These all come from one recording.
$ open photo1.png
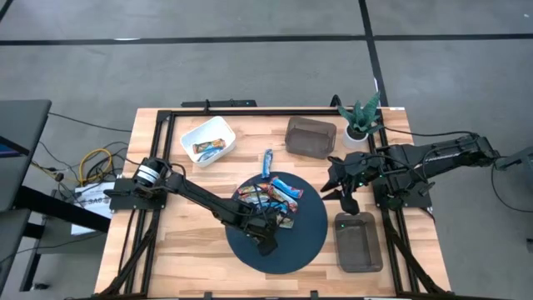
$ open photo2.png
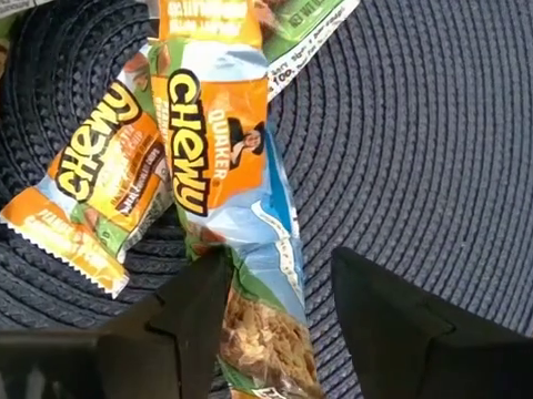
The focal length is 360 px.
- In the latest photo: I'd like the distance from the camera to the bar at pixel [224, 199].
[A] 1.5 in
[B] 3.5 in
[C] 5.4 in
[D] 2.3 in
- [B] 3.5 in
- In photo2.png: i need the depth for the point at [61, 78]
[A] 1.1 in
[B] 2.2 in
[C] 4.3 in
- [C] 4.3 in
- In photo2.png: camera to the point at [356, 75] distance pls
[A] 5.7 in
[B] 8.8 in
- [A] 5.7 in
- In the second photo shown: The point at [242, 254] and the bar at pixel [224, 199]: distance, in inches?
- 0.6 in
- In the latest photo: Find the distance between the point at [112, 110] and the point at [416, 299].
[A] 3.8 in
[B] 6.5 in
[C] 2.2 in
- [A] 3.8 in
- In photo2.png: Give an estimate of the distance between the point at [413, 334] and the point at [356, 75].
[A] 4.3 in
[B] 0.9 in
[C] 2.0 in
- [A] 4.3 in
